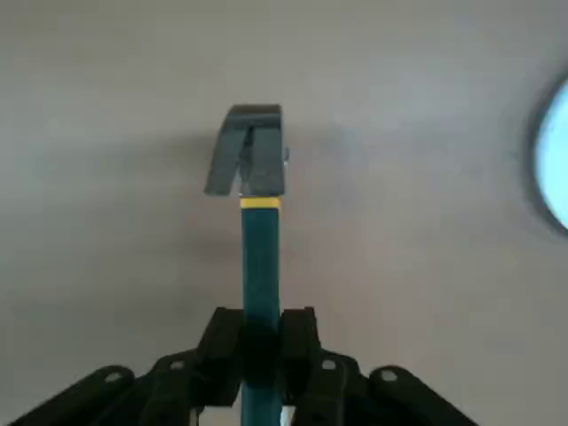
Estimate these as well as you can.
### Give the depth of the spot at (552, 231) relative to the camera. In mm, please. Roughly is fine. Just the number.
315

### How much is the distance from the spot at (387, 189) to the spot at (256, 321) in mm? Roughly is fine. Just the number.
226

### From the viewpoint of this shot, is the spot at (211, 256) under 510 mm away?
yep

### Tell me the distance from the viewpoint to the spot at (256, 321). In mm, please. Roughly is fine. Just the number.
123

### So how far away from us is the spot at (504, 126) in this picture in mm? Roughly is fine. Just the number.
296

